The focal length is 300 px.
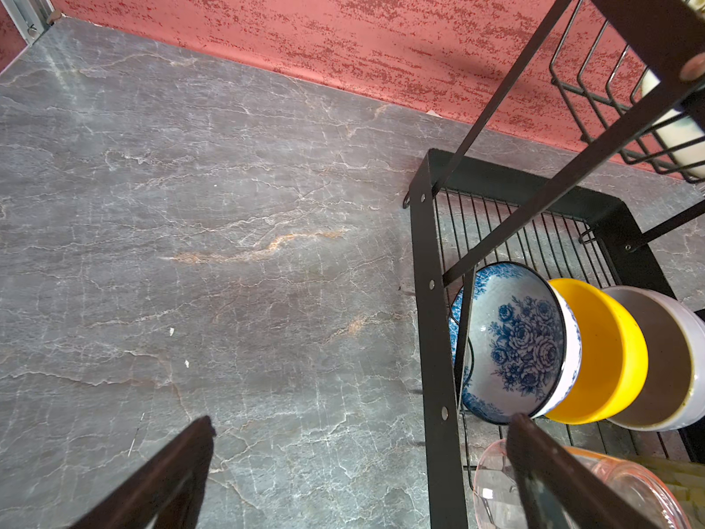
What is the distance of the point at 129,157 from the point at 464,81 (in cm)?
47.1

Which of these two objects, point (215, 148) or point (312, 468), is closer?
point (312, 468)

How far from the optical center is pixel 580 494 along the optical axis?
0.063 metres

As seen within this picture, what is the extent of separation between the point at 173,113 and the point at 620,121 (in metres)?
0.415

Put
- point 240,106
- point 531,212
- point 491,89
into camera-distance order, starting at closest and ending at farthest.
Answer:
point 531,212 → point 240,106 → point 491,89

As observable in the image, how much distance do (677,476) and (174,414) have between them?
400 mm

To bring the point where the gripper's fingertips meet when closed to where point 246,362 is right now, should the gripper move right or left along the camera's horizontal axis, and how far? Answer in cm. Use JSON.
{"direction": "left", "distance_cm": 8.9}

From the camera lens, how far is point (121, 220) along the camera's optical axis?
0.282m

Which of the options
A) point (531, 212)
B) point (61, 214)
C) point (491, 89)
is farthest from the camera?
point (491, 89)

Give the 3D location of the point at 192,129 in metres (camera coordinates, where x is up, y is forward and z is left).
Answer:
(0.147, 0.352, 0.186)

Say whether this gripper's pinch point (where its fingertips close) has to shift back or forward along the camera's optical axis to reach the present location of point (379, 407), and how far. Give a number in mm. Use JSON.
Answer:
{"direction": "forward", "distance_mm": 163}

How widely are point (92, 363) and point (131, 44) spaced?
1.272 ft

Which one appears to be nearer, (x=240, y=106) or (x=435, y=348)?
(x=435, y=348)

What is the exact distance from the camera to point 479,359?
0.279 metres

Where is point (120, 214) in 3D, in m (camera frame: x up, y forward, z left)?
(0.043, 0.285, 0.216)

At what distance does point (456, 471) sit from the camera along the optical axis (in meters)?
0.184

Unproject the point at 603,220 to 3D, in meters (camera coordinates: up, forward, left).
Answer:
(0.056, 0.394, -0.342)

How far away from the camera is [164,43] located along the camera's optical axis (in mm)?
409

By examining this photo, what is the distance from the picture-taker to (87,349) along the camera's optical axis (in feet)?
0.754

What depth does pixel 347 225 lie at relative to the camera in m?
0.339

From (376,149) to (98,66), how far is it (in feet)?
1.143

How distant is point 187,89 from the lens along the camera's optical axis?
38.0cm

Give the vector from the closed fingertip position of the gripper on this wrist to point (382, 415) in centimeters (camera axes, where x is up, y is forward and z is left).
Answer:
(-7.1, 16.1, -2.5)

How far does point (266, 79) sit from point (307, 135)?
113 millimetres

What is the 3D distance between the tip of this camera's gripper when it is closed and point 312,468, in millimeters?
165

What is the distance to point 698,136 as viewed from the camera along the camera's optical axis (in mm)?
163

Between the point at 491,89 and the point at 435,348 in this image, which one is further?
the point at 491,89
